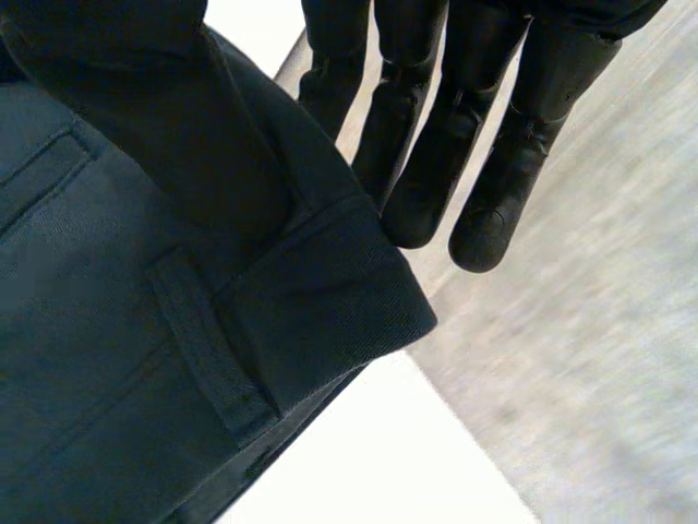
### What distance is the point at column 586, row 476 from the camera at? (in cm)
56.0

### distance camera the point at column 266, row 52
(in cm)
86.9

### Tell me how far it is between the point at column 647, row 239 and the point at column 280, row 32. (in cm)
74.2

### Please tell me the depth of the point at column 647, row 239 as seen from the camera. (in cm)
53.4

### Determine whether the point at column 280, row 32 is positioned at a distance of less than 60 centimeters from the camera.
no

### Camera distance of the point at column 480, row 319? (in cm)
65.2

